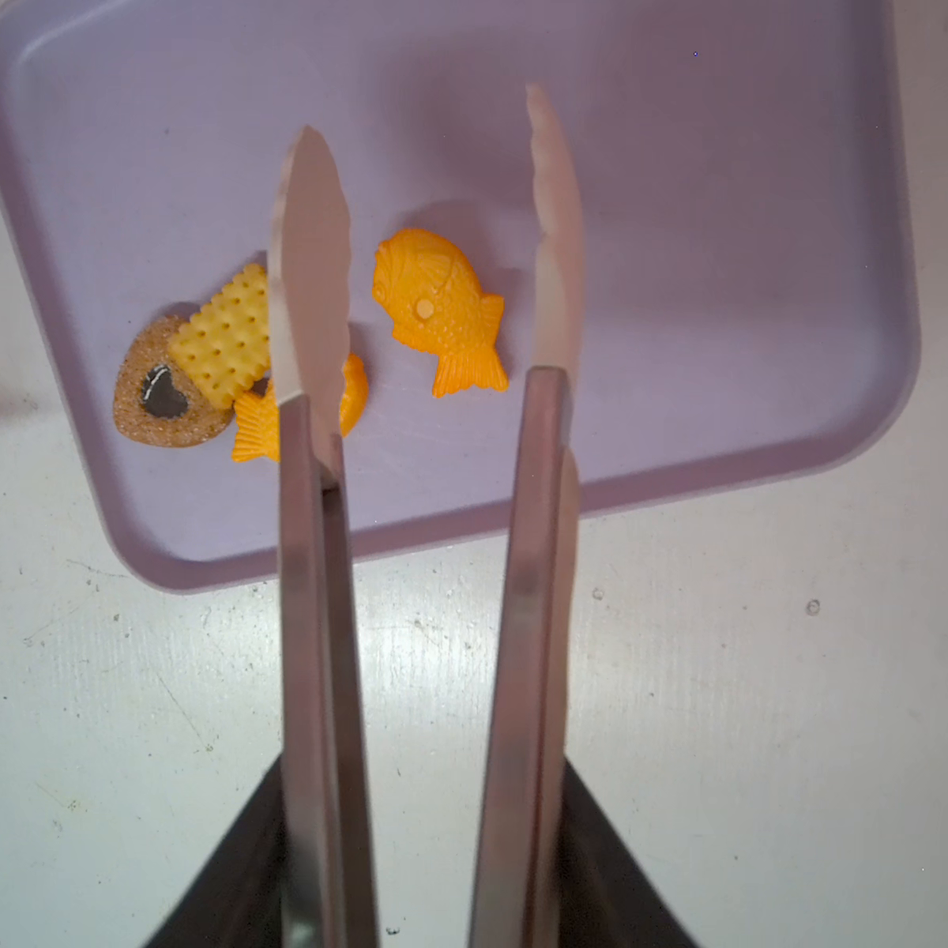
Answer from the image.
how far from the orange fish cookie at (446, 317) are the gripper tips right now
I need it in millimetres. The gap is 146 millimetres.
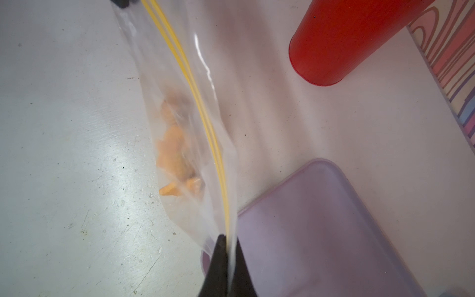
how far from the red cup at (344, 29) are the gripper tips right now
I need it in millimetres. The gap is 239 millimetres.
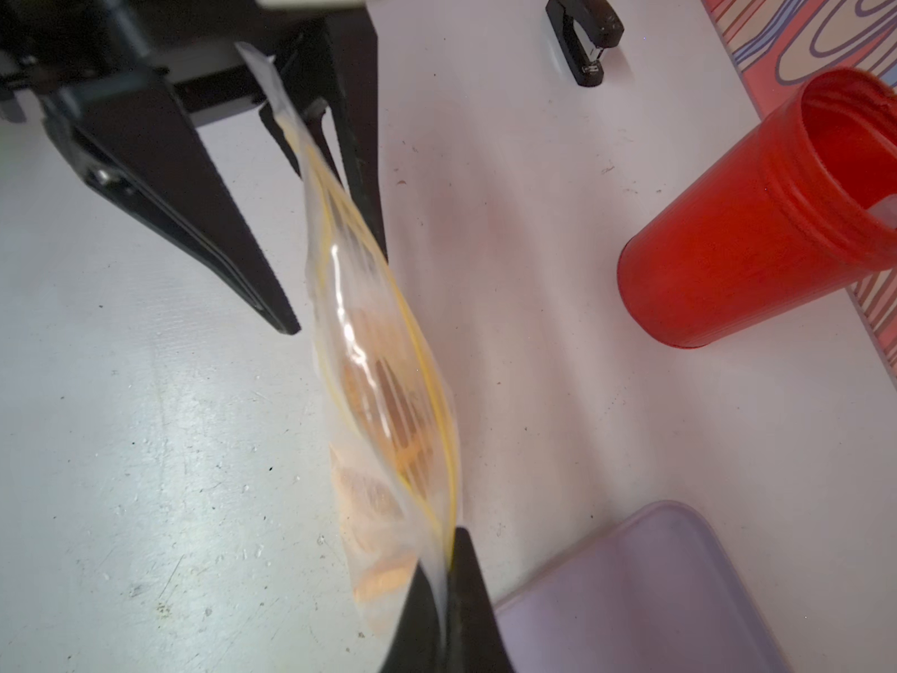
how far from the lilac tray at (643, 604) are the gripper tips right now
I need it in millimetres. The gap is 240 millimetres.
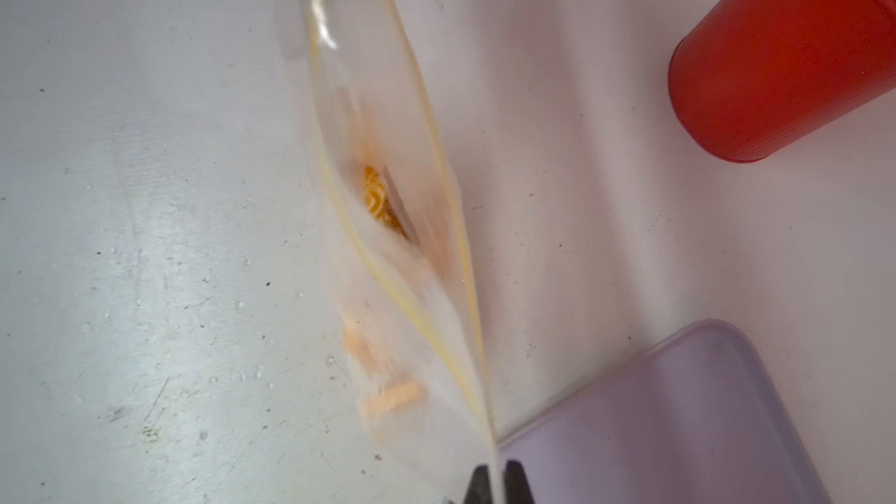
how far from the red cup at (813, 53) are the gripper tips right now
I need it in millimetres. The gap is 259 millimetres.
